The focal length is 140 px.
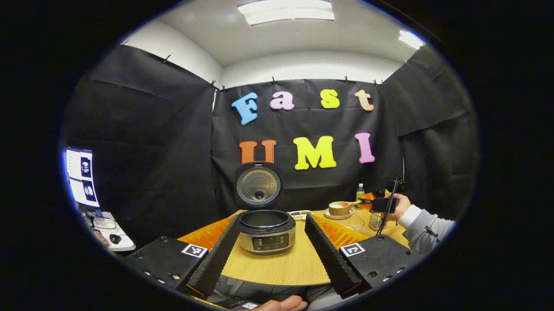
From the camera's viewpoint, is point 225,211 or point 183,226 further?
point 225,211

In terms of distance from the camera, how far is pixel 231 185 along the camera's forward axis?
1.096m

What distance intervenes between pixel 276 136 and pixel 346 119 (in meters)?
0.646

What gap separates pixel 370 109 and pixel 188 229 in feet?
6.376

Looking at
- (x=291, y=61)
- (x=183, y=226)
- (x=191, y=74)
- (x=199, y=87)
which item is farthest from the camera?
(x=291, y=61)

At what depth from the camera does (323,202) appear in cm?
102.3

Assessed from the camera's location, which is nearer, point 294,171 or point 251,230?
point 251,230

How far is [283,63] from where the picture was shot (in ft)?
5.300

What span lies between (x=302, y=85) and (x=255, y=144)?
78.5cm

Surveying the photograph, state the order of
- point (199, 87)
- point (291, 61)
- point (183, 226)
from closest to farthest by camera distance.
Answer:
point (183, 226) → point (199, 87) → point (291, 61)

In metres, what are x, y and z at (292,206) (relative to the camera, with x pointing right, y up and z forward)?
(0.130, -0.442, 1.045)

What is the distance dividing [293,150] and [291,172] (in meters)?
0.199

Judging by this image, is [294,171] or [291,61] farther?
[291,61]

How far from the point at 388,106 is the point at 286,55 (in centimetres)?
177.0

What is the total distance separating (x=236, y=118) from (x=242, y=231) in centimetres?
108.2

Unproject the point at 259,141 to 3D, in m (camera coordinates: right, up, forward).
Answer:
(-0.139, 0.165, 1.136)

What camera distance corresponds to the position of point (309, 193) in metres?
1.049

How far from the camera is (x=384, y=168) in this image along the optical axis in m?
0.940

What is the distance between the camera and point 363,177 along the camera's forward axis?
985 mm

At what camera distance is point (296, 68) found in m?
1.561

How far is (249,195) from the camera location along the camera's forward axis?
23.11 inches

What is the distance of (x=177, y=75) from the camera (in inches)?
26.47

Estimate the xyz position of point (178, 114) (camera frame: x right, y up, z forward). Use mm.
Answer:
(-729, 368, 781)
